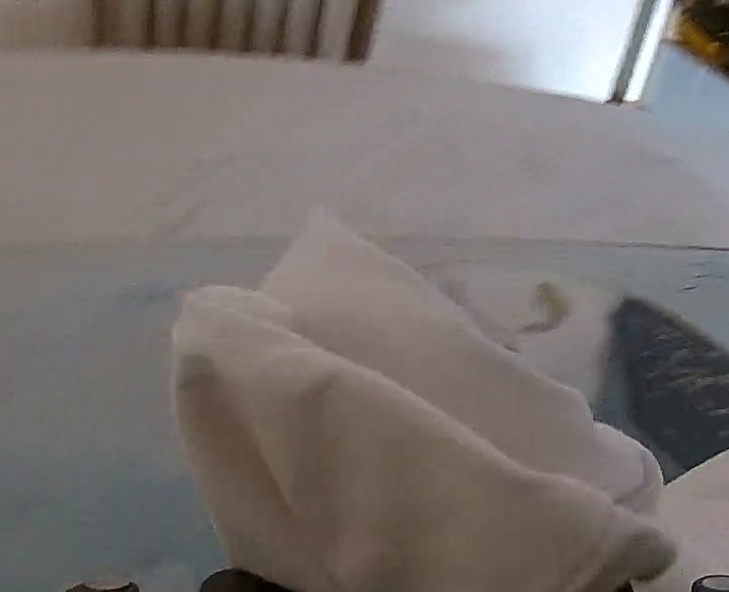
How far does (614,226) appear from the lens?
49.7 cm

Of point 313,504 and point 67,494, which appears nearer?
point 313,504

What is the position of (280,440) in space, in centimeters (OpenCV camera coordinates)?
(-1.1, 1.8, 9.4)

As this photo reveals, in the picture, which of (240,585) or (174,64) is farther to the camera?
(174,64)

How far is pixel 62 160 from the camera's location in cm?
44.4

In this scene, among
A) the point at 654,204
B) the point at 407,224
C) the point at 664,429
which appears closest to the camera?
the point at 664,429

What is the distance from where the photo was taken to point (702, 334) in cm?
41.0

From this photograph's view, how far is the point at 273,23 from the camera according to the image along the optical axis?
1.165m

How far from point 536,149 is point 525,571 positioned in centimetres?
53.2

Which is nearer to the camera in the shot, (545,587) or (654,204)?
(545,587)

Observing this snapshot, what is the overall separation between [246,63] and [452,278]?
317 mm

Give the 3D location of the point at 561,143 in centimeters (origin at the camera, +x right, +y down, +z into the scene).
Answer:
(15.9, -12.6, 60.3)

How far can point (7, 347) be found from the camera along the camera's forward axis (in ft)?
0.997

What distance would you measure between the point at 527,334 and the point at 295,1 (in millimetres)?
937

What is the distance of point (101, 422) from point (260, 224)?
169mm

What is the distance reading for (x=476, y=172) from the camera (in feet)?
1.722

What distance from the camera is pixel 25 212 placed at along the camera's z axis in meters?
0.390

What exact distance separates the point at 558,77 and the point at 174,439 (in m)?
1.320

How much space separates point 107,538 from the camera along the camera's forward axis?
0.240 m

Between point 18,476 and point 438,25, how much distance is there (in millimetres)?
1203

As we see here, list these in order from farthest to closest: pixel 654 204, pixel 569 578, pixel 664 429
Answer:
pixel 654 204, pixel 664 429, pixel 569 578

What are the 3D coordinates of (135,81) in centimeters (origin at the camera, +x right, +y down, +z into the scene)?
(-17.8, -16.6, 55.9)

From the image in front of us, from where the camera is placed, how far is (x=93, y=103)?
51.6 cm
